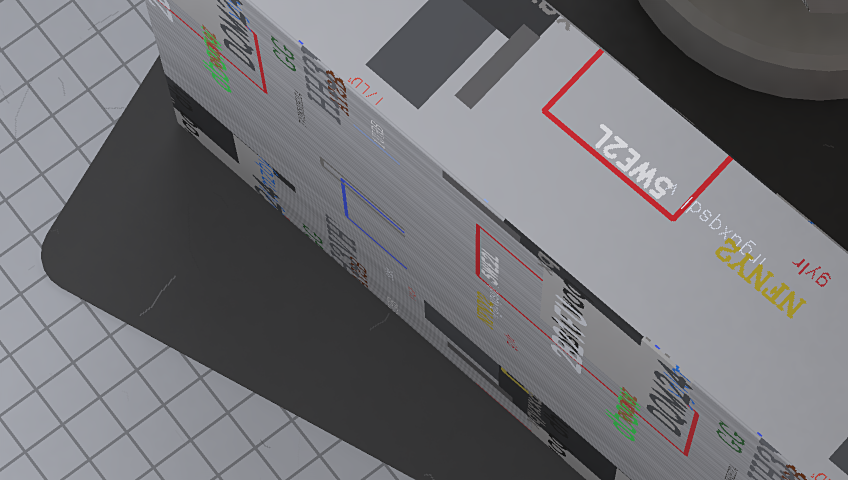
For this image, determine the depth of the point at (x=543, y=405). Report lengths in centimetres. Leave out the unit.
93.1
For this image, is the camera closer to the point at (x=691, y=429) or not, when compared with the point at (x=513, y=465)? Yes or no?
Yes
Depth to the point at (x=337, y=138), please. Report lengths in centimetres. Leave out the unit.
86.3
